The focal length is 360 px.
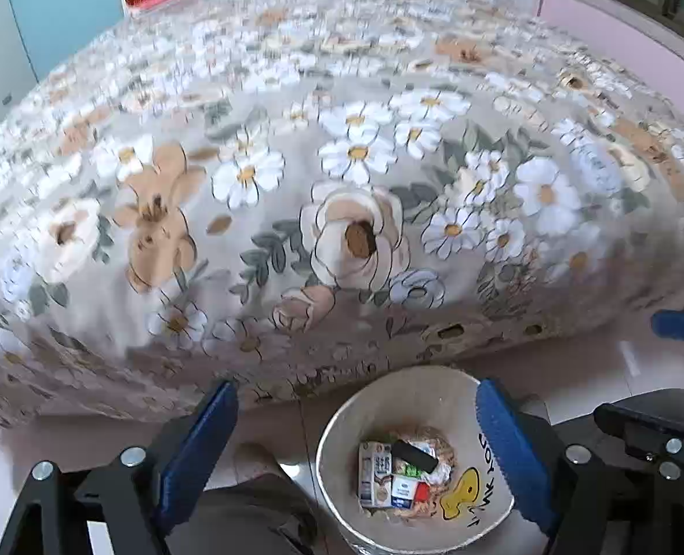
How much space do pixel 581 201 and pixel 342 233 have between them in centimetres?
23.1

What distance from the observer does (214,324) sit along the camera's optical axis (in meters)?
0.28

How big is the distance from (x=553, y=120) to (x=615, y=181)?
0.10 metres

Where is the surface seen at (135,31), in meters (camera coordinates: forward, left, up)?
(1.002, 0.854, 1.006)

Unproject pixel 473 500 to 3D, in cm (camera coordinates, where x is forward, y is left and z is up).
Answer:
(41.6, -18.9, -32.4)

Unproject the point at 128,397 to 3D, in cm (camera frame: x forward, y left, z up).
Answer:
(34.3, 25.1, -13.6)

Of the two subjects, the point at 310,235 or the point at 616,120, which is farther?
the point at 616,120

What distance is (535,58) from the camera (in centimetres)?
47.1

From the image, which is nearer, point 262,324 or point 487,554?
point 262,324

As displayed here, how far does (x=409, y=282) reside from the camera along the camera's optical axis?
0.962ft

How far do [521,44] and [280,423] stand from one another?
35.79 inches

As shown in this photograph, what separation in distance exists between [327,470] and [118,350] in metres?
0.29

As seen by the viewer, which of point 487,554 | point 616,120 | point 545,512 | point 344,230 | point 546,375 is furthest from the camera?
point 546,375

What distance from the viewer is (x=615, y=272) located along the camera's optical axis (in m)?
0.32

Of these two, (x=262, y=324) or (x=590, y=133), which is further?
(x=590, y=133)

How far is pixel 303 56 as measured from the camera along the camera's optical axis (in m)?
0.47

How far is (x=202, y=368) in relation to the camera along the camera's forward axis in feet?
1.03

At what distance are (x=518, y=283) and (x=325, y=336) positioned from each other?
18.8 cm

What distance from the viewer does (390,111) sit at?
1.065 ft

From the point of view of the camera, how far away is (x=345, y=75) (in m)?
0.41

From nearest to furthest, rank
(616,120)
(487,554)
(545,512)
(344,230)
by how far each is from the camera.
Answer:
1. (545,512)
2. (344,230)
3. (616,120)
4. (487,554)

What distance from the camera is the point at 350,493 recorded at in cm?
51.3

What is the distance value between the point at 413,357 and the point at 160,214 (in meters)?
0.32
